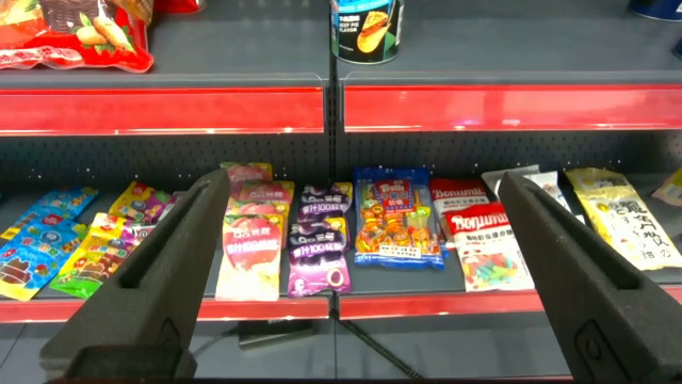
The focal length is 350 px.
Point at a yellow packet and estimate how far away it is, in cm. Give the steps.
Pixel: (629, 228)
Opposite edges: (585, 168), (657, 268)
Span in pixels = sqrt((657 - 585)^2 + (268 - 168)^2) = 123 px
Actual span: about 24.9 cm
Depth = focal length * actual span / span in pixels = 350 * 24.9 / 123 = 70.9 cm
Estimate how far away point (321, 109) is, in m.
0.308
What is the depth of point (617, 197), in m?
0.733
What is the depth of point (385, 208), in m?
0.687
